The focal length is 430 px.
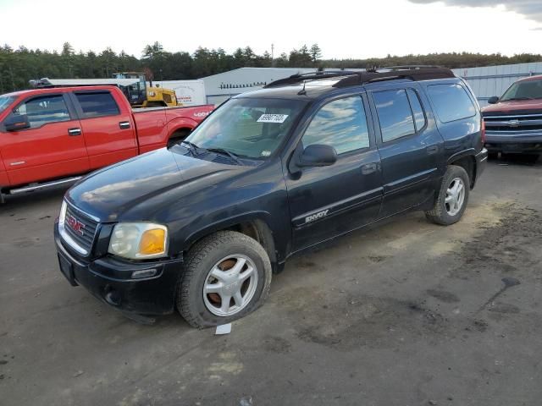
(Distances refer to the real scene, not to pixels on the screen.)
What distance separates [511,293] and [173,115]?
6.57 m

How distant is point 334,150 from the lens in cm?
353

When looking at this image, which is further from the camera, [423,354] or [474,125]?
[474,125]

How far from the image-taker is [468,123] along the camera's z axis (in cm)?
519

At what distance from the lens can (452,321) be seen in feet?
10.8

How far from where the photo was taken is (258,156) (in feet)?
11.8

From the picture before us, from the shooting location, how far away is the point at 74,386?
108 inches

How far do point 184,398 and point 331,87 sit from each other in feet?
9.49

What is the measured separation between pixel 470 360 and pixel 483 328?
0.45 metres

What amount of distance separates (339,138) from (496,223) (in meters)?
2.79

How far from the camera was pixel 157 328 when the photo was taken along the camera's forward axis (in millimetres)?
3348

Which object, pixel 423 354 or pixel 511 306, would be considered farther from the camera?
pixel 511 306

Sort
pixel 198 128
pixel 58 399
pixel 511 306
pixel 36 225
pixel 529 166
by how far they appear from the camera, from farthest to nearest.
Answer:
pixel 529 166
pixel 36 225
pixel 198 128
pixel 511 306
pixel 58 399

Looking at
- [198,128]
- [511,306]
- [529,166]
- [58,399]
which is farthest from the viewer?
[529,166]

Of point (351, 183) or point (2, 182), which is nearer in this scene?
point (351, 183)

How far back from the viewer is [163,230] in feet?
9.62

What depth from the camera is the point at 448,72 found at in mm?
5281

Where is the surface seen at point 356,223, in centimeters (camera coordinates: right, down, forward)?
(82, 20, 412)

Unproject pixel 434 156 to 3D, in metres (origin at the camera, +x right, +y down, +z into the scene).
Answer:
(1.80, -0.51, 4.70)

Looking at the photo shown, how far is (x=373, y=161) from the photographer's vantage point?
4.06 m

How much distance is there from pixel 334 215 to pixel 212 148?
4.29ft

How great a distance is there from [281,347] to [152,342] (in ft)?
3.16

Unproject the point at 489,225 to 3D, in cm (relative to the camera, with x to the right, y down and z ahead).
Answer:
(272, 28, 531)
